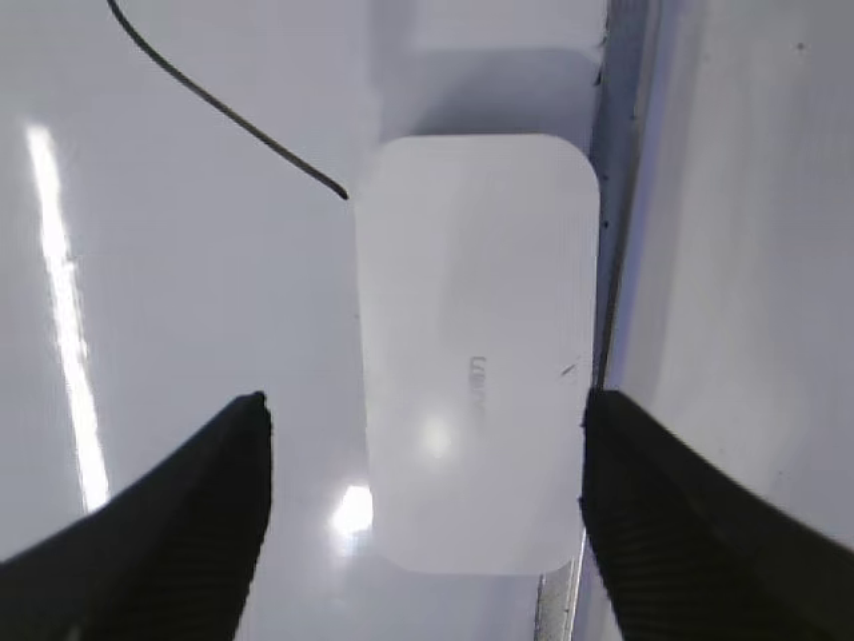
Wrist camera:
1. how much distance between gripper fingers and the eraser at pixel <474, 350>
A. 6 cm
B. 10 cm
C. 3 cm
A
